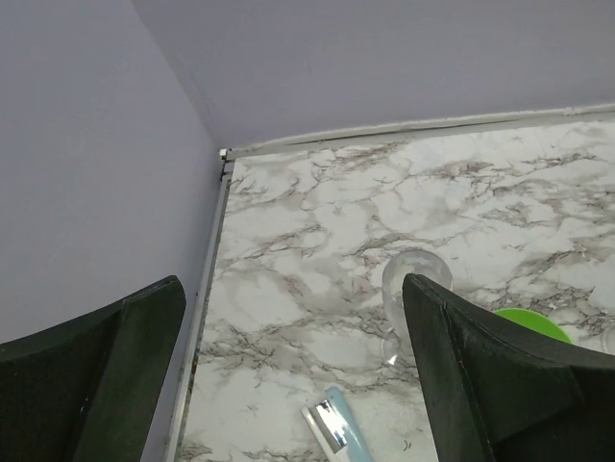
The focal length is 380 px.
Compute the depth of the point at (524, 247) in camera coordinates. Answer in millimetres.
About 505 millimetres.
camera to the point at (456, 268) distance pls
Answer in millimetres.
About 509 millimetres.
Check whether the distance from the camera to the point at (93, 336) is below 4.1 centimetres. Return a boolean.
False
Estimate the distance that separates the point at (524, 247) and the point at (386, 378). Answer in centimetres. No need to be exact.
About 26 centimetres.
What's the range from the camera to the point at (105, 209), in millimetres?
About 426 millimetres.
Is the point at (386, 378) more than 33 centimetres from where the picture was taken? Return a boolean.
True
